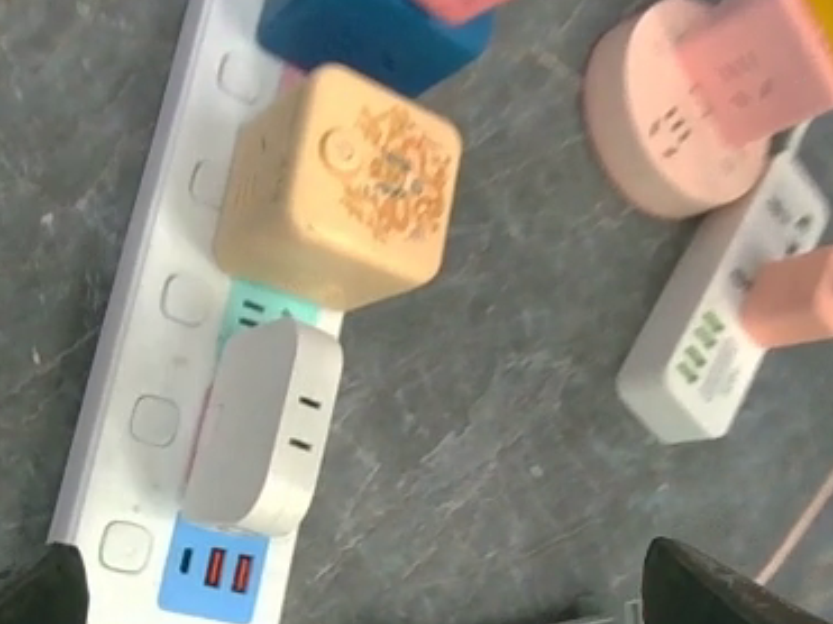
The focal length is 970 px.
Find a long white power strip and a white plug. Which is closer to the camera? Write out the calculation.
Long white power strip: at (180, 582), depth: about 31.5 cm
White plug: at (281, 362), depth: about 28.5 cm
Comparison: 28.5 < 31.5
Closer to the camera: white plug
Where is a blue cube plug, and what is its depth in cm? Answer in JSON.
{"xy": [346, 21], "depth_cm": 31.3}
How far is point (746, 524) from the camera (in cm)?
50.4
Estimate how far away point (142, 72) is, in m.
0.35
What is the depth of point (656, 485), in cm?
47.3
